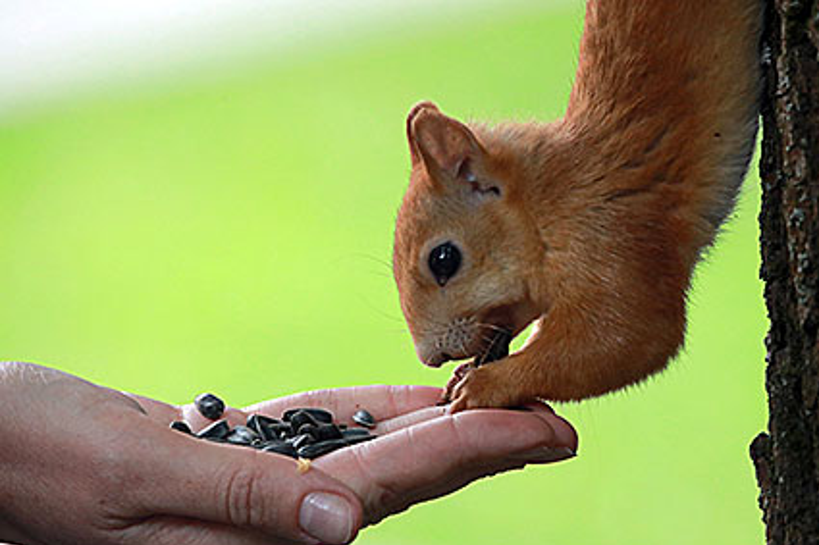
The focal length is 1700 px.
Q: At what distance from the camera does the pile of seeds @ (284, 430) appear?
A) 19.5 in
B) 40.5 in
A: A
